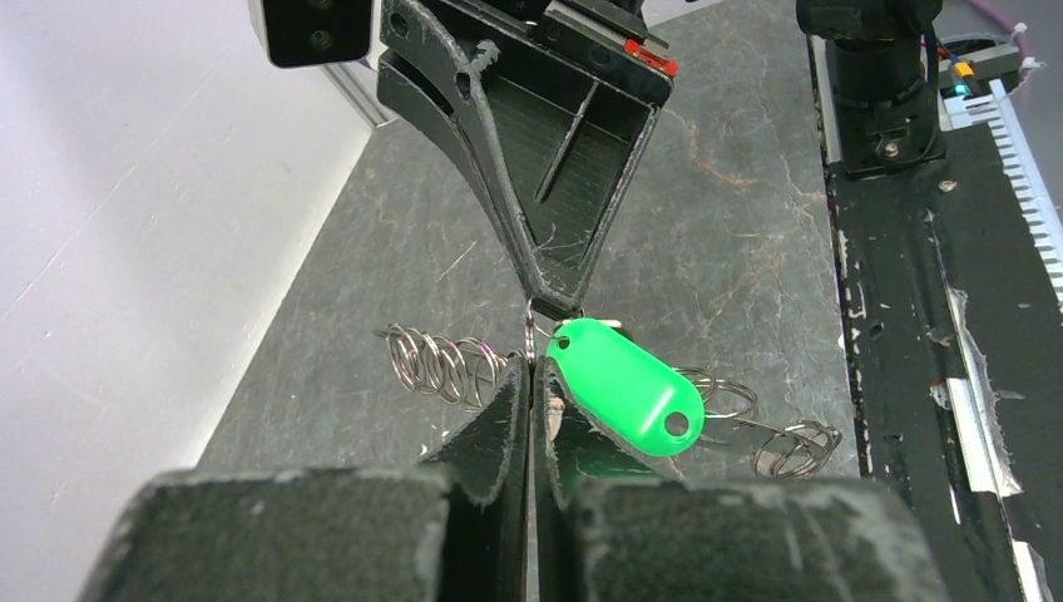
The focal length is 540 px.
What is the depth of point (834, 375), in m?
0.37
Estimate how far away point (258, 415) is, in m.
0.65
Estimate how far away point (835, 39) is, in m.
0.43
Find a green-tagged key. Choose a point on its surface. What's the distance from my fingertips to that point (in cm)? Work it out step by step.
Where the fingertips would meet: pixel (533, 371), depth: about 14.9 cm
Green-tagged key: pixel (626, 385), depth: about 14.1 cm
Forward = object depth - fingertip depth = 14.1 - 14.9 = -0.8 cm
Right of the fingertips: about 2.4 cm
Down from the fingertips: about 0.3 cm
Distance = sqrt(forward^2 + right^2 + down^2) = sqrt((-0.8)^2 + 2.4^2 + 0.3^2) = 2.5 cm
